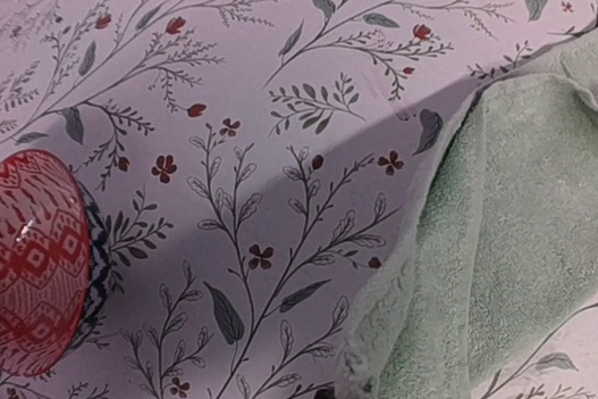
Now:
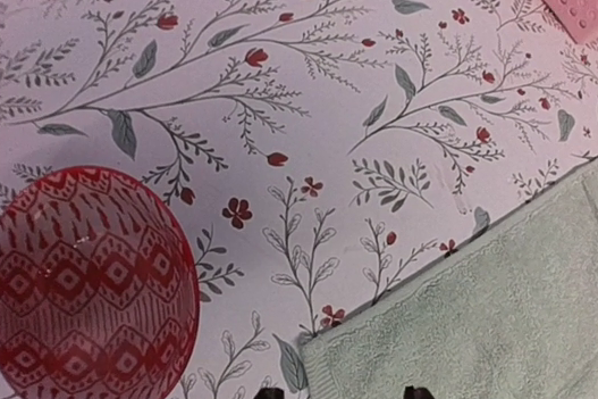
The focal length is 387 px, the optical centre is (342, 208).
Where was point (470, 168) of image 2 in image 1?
[408, 70]
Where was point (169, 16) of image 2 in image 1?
[104, 16]
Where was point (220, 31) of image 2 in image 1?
[145, 13]
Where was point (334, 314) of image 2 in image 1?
[262, 253]
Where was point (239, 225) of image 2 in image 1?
[166, 180]
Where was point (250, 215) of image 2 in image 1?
[175, 168]
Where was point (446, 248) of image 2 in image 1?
[387, 162]
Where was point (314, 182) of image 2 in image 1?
[232, 122]
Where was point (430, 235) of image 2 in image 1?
[365, 151]
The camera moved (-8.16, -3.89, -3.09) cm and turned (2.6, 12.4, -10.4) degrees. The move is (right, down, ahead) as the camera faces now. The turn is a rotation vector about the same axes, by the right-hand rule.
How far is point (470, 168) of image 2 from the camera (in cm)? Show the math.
Match in image 1: (408, 70)
Lens distortion: too large to triangulate
Depth by eye: about 25.0 cm
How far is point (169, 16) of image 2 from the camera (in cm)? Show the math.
Match in image 1: (104, 16)
Lens distortion: too large to triangulate
Depth by eye: about 23.5 cm
